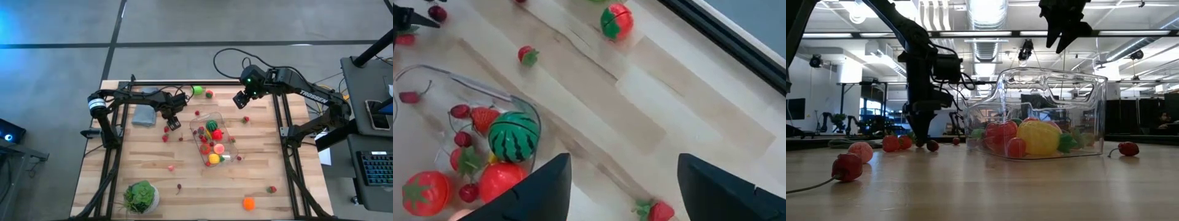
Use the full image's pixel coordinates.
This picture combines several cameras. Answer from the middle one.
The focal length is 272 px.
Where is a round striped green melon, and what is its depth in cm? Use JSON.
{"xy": [515, 136], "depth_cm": 30.5}
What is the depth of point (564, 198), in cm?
9.2
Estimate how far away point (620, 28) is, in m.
0.35
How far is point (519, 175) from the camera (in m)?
0.32
